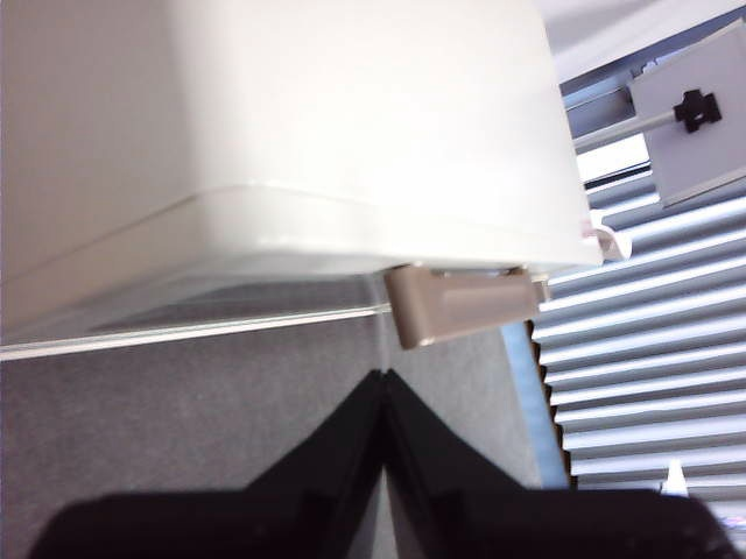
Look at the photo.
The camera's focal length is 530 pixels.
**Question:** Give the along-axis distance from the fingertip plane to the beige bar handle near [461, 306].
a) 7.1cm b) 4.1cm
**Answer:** a

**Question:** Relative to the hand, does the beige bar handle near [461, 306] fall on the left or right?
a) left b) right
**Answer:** b

